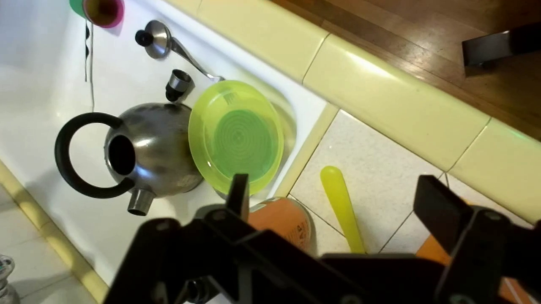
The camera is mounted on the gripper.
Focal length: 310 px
The range from the camera to the yellow-green bowl at column 236, row 135 is 0.515 m.
The camera is separated from the orange-labelled bottle at column 283, row 223 by 0.305 m.
Looking through the camera, point column 171, row 67 is about 0.636 m away.
As far as I can tell, the steel kettle at column 159, row 148 is 0.546 m from the camera.
